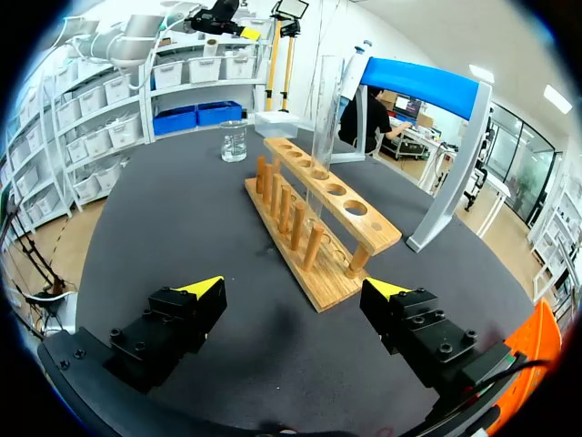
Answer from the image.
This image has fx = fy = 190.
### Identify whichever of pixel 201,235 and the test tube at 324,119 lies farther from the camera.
pixel 201,235

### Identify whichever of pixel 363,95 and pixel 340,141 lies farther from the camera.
pixel 340,141

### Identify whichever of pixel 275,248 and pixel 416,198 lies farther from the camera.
pixel 416,198

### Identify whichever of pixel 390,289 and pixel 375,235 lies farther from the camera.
pixel 375,235

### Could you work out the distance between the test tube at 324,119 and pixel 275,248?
around 15.4 cm

